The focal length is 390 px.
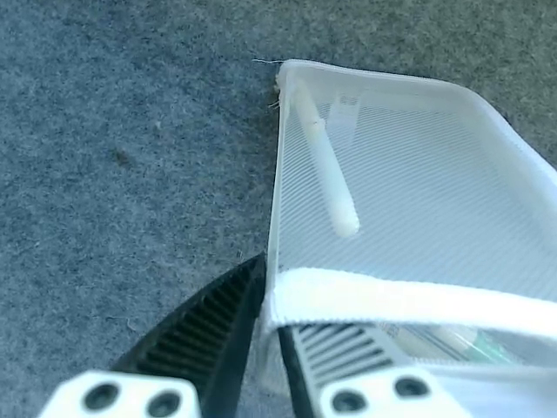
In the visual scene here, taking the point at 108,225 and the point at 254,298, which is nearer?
the point at 254,298

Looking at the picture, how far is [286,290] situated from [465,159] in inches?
7.74

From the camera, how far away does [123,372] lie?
3.18 inches

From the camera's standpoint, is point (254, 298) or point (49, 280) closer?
point (254, 298)

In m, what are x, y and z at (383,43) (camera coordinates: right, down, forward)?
(0.073, -0.115, 0.278)

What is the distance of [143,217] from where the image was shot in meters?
0.252

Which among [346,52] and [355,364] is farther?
[346,52]

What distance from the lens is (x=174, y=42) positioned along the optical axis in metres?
0.266

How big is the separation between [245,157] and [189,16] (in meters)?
0.104

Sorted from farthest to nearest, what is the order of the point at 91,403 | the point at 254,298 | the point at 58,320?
the point at 58,320 → the point at 254,298 → the point at 91,403

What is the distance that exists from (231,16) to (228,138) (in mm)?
87

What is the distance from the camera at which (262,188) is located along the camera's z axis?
0.858 ft

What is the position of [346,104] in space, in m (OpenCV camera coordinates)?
(0.045, -0.068, 0.266)

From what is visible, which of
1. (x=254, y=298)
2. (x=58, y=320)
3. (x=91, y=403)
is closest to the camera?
(x=91, y=403)

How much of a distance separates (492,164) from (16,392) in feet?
1.081

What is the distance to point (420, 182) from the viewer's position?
24.5 centimetres

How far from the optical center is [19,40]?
25.7cm

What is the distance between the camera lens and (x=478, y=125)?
268 mm

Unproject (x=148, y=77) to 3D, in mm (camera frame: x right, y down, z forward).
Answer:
(-87, -85, 261)

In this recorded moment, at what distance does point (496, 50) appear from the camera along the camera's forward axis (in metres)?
0.285

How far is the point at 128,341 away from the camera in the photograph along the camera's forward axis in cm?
24.6

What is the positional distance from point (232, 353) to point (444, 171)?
202mm

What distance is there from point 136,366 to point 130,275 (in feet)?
0.580
